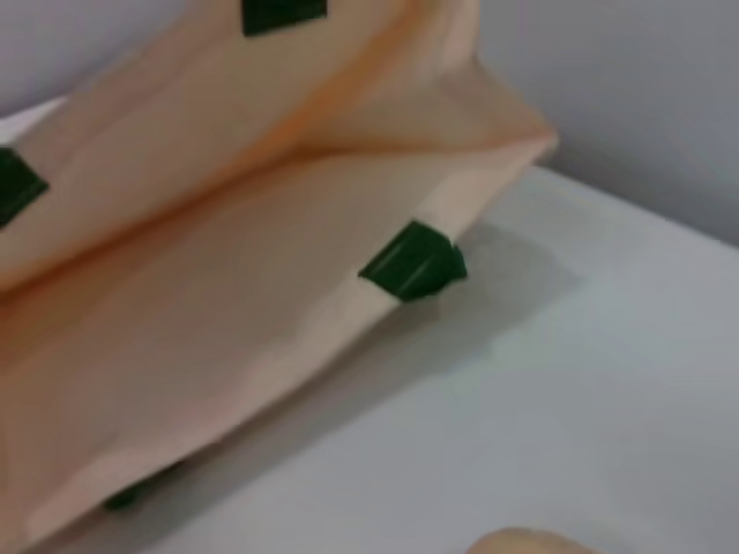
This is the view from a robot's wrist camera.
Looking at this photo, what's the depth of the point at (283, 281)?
37.3 centimetres
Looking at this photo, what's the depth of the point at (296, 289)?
36.6 centimetres
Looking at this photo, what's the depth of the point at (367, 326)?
33.4 centimetres
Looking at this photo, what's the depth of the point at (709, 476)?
27.5 centimetres
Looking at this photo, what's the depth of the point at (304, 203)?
41.4 centimetres
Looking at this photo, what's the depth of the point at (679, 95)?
40.5 centimetres
